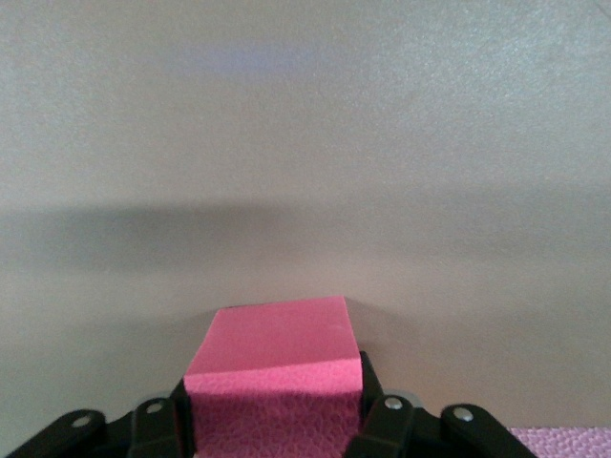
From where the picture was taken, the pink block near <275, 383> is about 4.6 inches away.
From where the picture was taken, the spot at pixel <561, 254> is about 6.4 inches away.
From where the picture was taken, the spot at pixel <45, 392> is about 7.7 inches away.
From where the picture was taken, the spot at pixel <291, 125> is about 6.2 inches away.
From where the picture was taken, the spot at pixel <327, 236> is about 6.6 inches away.
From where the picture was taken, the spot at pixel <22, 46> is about 6.1 inches away.
